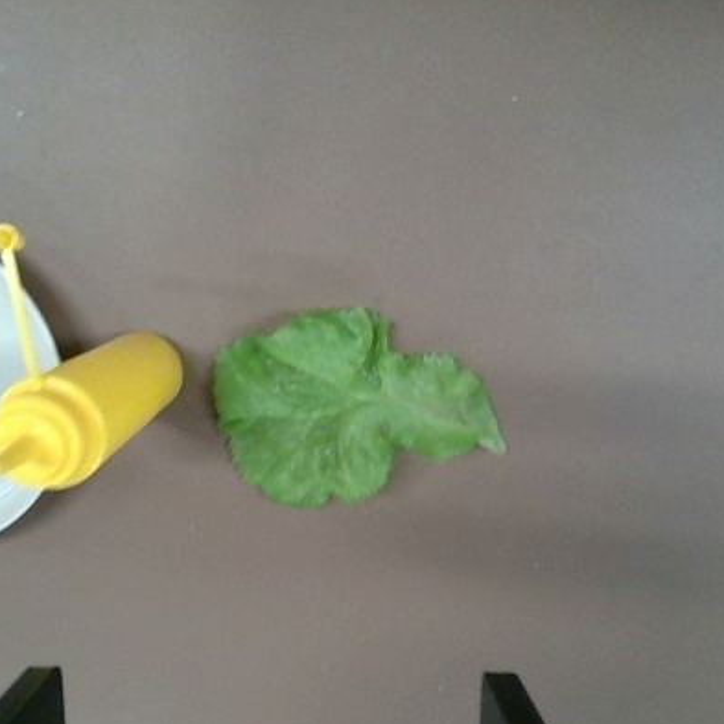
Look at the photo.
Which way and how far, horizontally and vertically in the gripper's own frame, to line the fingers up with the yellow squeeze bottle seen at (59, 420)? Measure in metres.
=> 0.090 to the left and 0.049 up
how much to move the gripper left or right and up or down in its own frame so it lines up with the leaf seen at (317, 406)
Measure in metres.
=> 0.009 to the right and 0.044 up
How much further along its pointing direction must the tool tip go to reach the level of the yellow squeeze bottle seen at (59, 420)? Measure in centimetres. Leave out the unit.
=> 11.8
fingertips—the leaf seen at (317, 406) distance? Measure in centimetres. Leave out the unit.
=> 25.5
